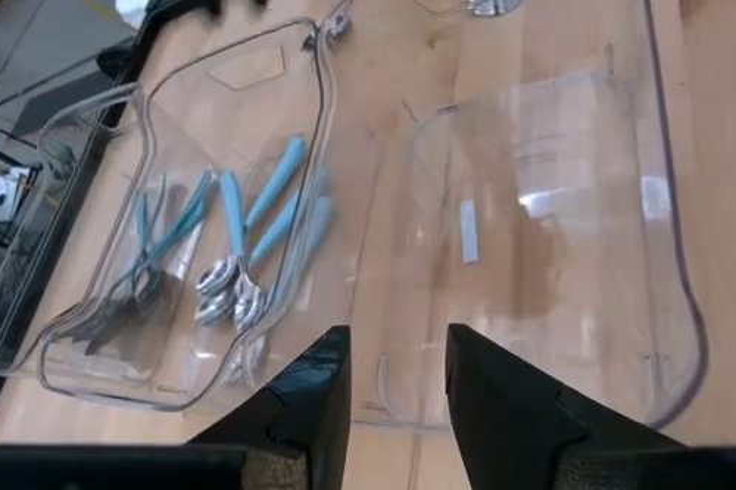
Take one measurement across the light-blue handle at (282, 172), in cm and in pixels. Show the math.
Physical size ~ 8.9 cm
Edges: (252, 227), (302, 138)
Apparent size = sqrt((302 - 252)**2 + (227 - 138)**2) = 102 px
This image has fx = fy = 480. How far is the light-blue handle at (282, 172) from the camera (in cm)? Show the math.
Distance from the camera = focal length * physical size / apparent size = 480 * 8.9 / 102 = 41.9 cm
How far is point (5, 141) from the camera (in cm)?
359.6
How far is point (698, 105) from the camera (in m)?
0.264
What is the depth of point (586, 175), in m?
0.281
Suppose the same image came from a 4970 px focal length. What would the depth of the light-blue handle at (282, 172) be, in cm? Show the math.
Distance from the camera = focal length * physical size / apparent size = 4970 * 8.9 / 102 = 433.7 cm
